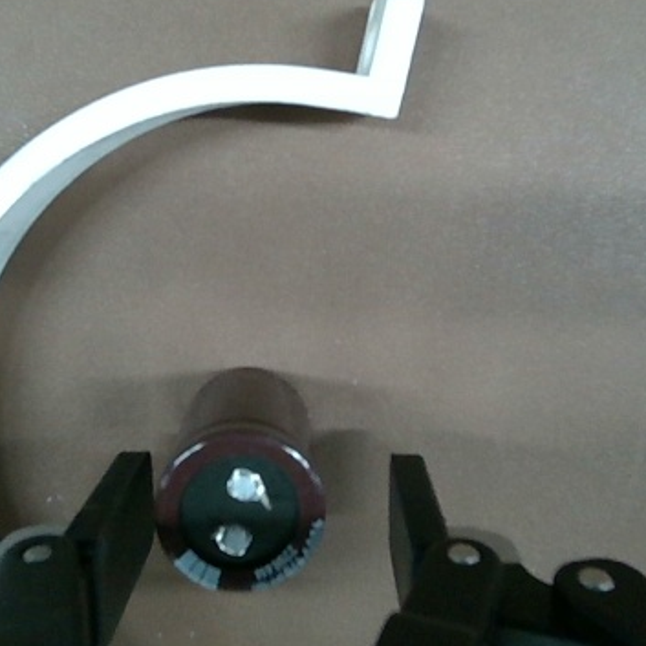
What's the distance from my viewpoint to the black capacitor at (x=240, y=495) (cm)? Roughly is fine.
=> ~12 centimeters
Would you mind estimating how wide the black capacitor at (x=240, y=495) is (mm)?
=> ~26 millimeters
